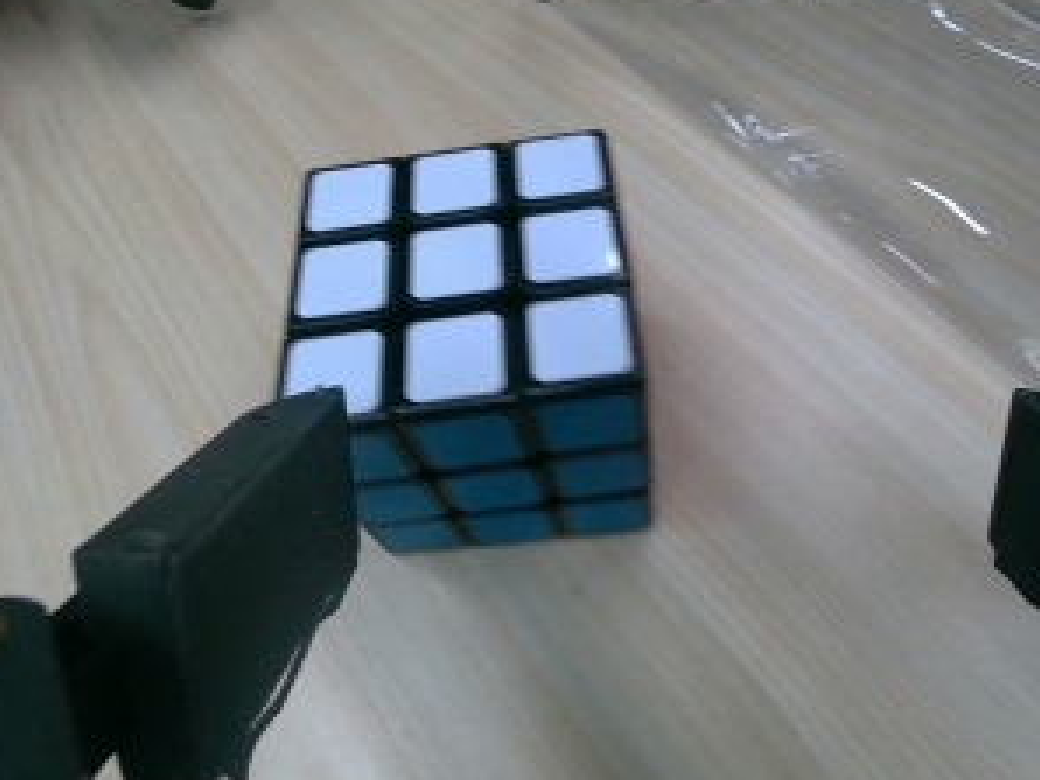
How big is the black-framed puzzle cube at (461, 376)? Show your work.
Actual size ≈ 7.4 cm
Endpoints: (434, 155), (482, 543)
Size in the image = √((482 - 434)² + (543 - 155)²) = 391 px
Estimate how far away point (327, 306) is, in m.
0.12
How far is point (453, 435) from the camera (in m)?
0.12
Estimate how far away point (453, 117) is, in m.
0.23
